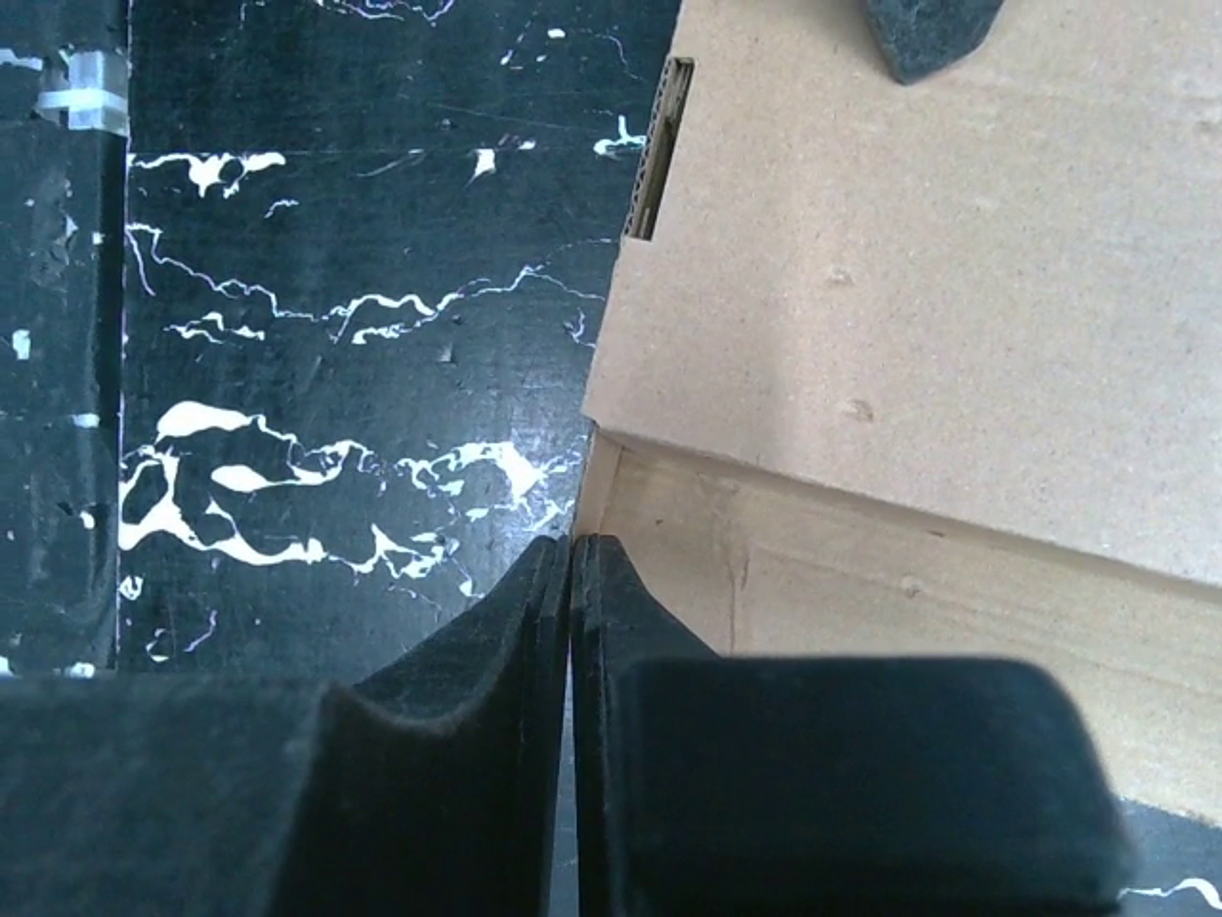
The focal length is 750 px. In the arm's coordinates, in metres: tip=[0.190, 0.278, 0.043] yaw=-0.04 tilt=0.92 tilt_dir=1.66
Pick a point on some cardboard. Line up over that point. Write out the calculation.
Cardboard: pixel (905, 405)
Going straight down, the gripper lands at: (593, 541)
Gap right in the image ≈ 0.059 m
Gap up in the image ≈ 0.026 m
Image right, in the arm's axes = (cos(yaw), sin(yaw)) = (cos(-0.04), sin(-0.04)) = (0.999, -0.040)
Image up, in the arm's axes = (-sin(yaw), cos(yaw)) = (0.040, 0.999)
Move = gap right · image right + gap up · image up = 0.059 · (0.999, -0.040) + 0.026 · (0.040, 0.999) = (0.060, 0.024) m
New position = tip + move = (0.190, 0.278) + (0.060, 0.024) = (0.250, 0.302) m
Distance to move = √(0.060² + 0.024²) = 0.065 m
Lined up to begin with (within 0.02 m)? 0.065 ≥ 0.02, so no
